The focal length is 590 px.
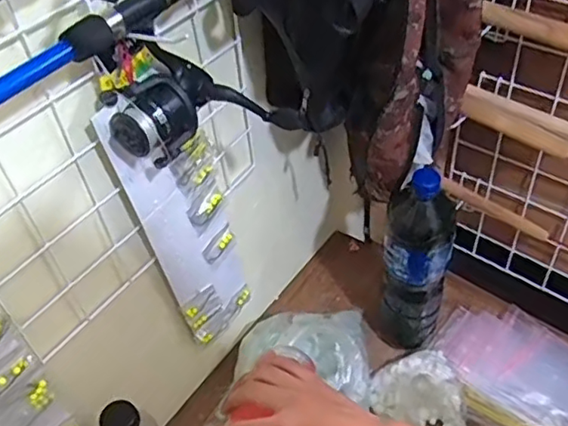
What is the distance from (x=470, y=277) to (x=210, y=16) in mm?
678

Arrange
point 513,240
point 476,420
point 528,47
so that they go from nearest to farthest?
point 528,47, point 476,420, point 513,240

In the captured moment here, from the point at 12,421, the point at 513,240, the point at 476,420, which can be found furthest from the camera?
the point at 513,240

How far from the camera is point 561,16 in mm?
649

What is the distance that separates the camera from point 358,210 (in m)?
1.078

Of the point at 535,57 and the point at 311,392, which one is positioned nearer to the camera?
the point at 311,392

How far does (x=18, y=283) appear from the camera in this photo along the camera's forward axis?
1.663 feet

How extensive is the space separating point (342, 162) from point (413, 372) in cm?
33.1

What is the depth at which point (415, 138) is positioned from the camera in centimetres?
69.7

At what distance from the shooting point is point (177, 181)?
58.4cm

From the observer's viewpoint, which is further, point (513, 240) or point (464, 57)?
point (513, 240)

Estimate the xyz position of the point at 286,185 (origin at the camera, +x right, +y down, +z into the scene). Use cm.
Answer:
(0.4, -3.9, 82.9)

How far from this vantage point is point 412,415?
0.758m

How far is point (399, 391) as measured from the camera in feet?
2.560

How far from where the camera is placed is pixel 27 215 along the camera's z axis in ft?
1.599

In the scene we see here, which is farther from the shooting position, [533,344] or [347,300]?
[347,300]

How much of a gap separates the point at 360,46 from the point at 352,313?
408 mm

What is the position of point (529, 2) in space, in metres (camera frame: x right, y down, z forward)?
(0.273, -0.235, 0.657)

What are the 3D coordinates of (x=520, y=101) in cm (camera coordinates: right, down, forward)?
(29.6, -13.9, 73.7)

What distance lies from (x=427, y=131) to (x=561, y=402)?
0.403 meters

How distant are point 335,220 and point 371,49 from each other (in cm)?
44.2

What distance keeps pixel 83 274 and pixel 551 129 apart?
551mm

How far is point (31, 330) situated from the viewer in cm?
54.2
